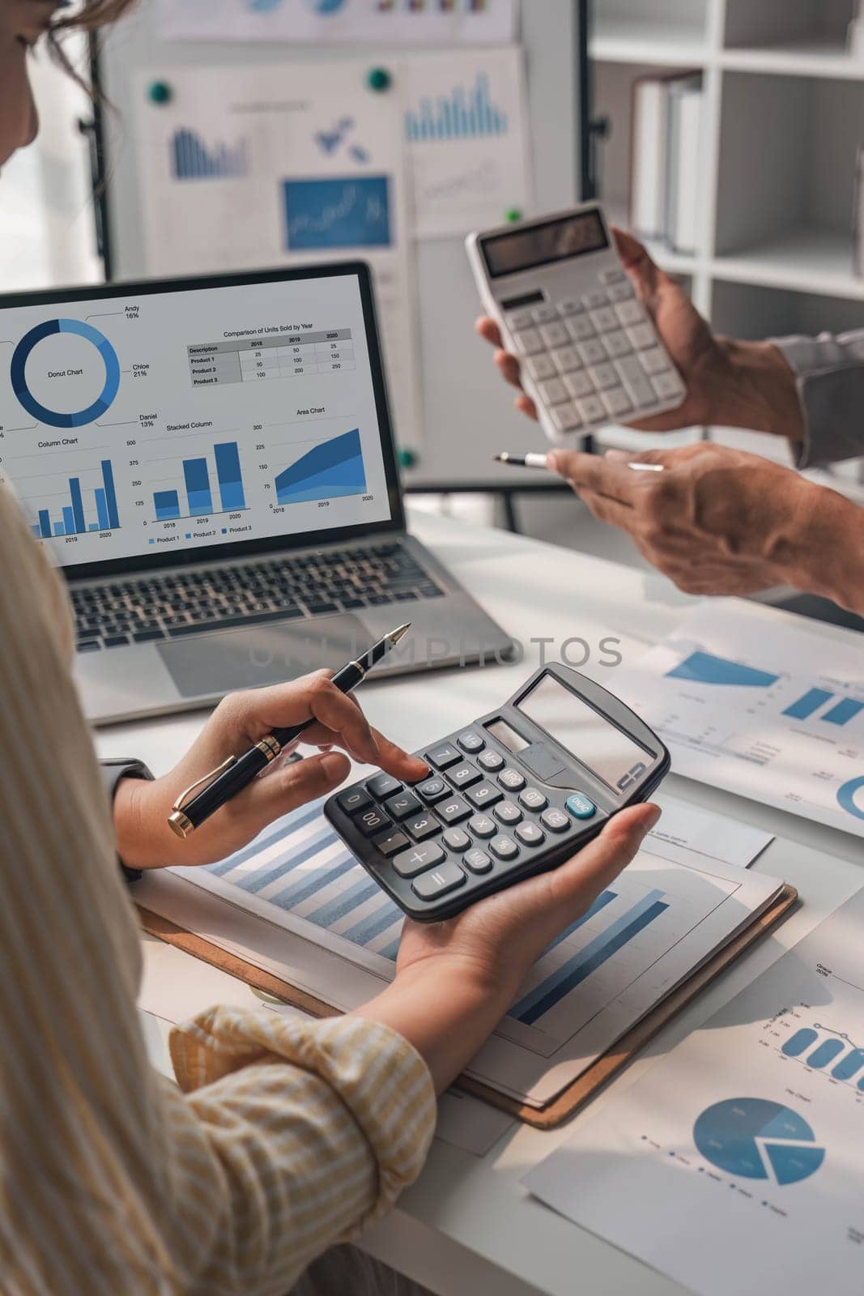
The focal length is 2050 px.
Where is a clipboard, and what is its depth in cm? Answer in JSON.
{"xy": [462, 1082], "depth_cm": 92.1}
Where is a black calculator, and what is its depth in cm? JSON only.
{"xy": [503, 796], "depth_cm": 102.0}
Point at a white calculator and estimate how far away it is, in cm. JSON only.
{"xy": [574, 321], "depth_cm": 142.9}
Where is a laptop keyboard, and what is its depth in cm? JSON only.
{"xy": [246, 594], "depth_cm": 131.8}
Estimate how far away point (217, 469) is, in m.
1.27
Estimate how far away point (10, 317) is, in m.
1.22
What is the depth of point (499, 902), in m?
0.96
